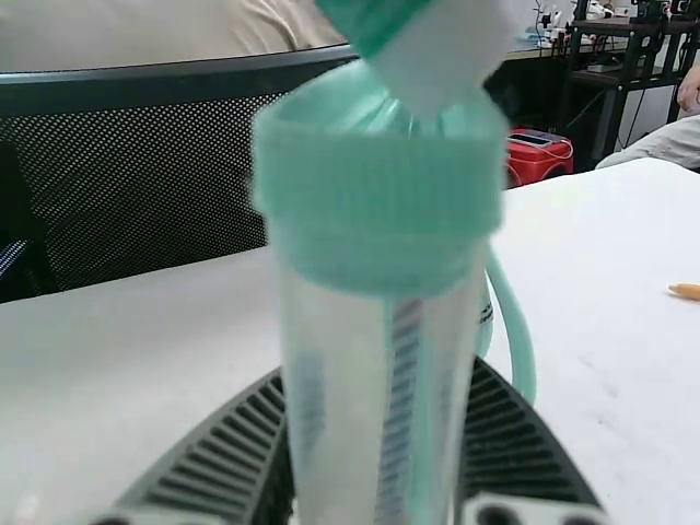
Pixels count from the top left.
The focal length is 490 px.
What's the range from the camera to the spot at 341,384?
12.7 cm
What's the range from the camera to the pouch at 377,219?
10.8 cm
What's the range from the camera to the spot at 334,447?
13.6 cm
